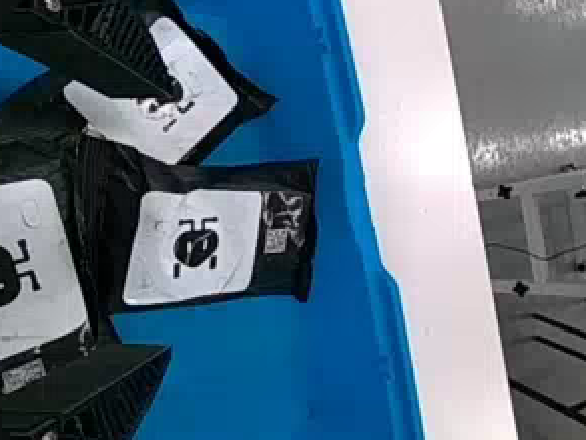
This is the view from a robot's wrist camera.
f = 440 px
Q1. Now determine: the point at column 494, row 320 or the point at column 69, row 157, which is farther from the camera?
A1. The point at column 494, row 320 sits farther back.

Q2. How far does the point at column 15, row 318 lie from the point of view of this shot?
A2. The camera is 18 cm from the point at column 15, row 318.

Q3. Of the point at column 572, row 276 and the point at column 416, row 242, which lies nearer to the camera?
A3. Going with the point at column 416, row 242.

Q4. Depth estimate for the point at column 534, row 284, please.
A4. 108 cm from the camera.

